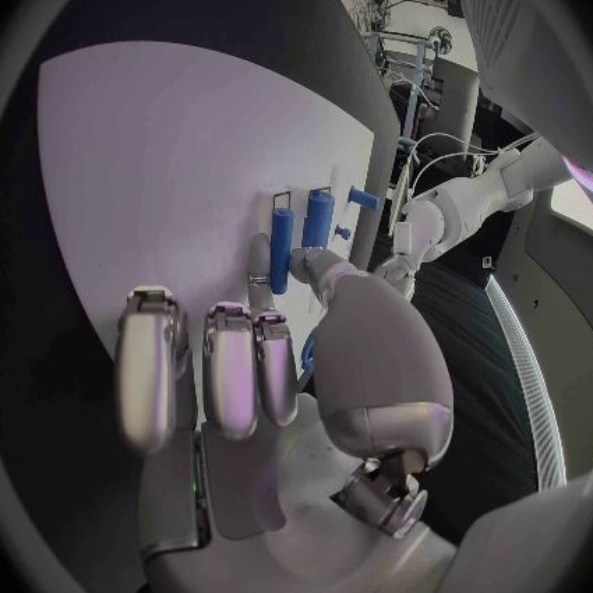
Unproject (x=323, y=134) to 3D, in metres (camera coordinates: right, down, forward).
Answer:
(0.025, -0.123, 0.152)

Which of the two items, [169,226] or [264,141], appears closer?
[169,226]

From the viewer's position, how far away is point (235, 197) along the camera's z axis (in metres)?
0.10

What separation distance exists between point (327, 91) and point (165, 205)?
16.3cm

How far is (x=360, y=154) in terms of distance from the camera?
0.24 metres

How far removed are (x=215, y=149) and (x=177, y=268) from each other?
0.06 meters

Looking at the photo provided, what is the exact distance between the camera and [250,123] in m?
0.09

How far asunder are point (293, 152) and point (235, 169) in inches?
2.25

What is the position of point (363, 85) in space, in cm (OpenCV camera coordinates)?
(9.3, -23.1, 18.4)

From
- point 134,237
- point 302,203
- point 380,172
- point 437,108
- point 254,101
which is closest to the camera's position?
point 134,237

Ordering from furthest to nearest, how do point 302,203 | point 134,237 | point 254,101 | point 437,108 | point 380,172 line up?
point 437,108 > point 380,172 > point 302,203 > point 254,101 > point 134,237

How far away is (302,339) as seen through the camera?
0.30 metres

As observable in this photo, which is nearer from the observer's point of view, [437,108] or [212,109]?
[212,109]

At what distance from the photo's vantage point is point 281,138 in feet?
0.38

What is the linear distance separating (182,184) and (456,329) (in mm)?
2293

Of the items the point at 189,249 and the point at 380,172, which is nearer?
the point at 189,249

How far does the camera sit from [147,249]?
7.1 centimetres

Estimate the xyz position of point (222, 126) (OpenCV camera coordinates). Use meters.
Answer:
(-0.039, -0.072, 0.079)

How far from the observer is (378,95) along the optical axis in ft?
0.79

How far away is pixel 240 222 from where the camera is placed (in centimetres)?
11.6

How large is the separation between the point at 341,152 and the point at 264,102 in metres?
0.13

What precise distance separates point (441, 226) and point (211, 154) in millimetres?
393

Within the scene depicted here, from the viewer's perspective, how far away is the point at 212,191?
3.57 inches
